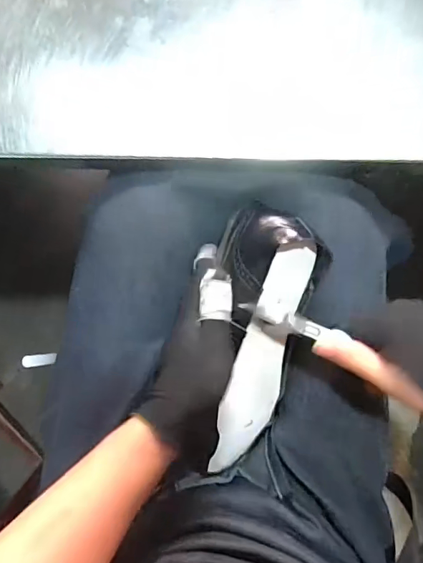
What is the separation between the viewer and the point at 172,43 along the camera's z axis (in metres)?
0.371

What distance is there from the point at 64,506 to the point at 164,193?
0.255 meters

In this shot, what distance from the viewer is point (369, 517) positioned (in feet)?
1.364

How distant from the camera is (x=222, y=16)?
14.66 inches

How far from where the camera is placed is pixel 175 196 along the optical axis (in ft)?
1.278

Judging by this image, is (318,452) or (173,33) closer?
(173,33)

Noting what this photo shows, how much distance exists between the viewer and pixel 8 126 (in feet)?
1.219

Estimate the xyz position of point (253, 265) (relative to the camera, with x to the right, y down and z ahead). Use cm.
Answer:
(3.3, -1.3, 34.7)

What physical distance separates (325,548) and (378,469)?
0.088 meters

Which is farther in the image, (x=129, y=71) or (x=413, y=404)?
(x=129, y=71)

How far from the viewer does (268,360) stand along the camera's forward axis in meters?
0.409

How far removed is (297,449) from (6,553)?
0.810 ft

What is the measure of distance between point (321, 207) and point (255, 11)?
17.9 centimetres

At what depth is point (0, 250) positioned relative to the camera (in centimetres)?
125.0

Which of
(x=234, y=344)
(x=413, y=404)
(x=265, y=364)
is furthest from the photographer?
(x=265, y=364)

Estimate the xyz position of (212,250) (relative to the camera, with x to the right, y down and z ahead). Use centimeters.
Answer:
(0.1, -2.9, 41.8)

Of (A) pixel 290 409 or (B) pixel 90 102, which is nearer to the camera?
(B) pixel 90 102

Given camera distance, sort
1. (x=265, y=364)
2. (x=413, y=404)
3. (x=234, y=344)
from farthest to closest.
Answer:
(x=265, y=364), (x=234, y=344), (x=413, y=404)

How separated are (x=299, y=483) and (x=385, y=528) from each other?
0.107 meters

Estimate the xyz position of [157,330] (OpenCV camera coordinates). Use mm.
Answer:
(-50, 44, 403)

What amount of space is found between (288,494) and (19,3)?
0.497 meters

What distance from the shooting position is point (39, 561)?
0.293 metres

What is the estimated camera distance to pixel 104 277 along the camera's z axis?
1.353 feet
